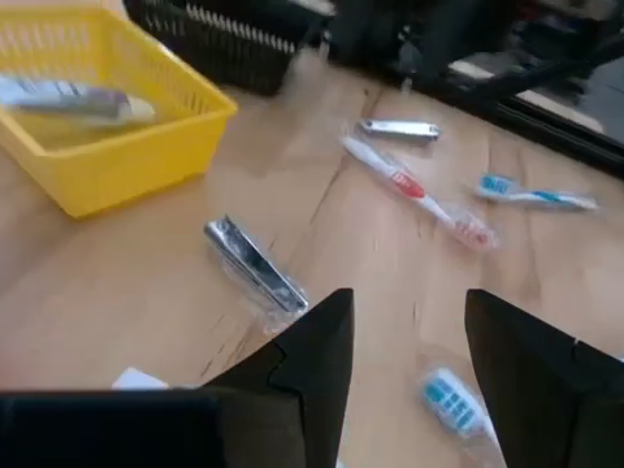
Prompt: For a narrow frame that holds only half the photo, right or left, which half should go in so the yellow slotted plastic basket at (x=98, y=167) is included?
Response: left

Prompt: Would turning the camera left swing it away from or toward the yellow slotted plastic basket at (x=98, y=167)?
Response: toward

